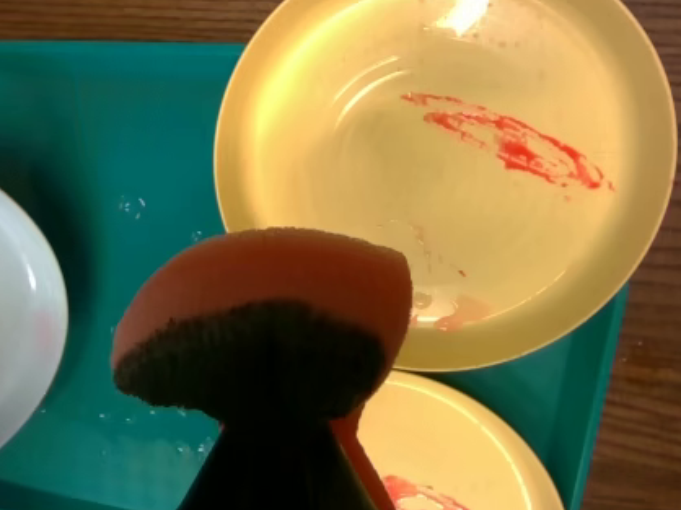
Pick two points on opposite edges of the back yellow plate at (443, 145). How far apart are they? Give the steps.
Physical size: about 18.0 cm
Edges: (285, 0), (627, 279)
Size in the image = sqrt((627 - 285)^2 + (279 - 0)^2) = 441 px
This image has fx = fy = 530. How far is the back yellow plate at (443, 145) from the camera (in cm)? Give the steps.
Depth = focal length * physical size / size in the image = 530 * 18.0 / 441 = 21.6 cm
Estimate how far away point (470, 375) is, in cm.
26.7
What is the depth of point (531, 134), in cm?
22.3
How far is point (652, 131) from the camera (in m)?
0.200
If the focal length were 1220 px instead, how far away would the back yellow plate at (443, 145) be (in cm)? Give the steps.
Depth = focal length * physical size / size in the image = 1220 * 18.0 / 441 = 49.8 cm
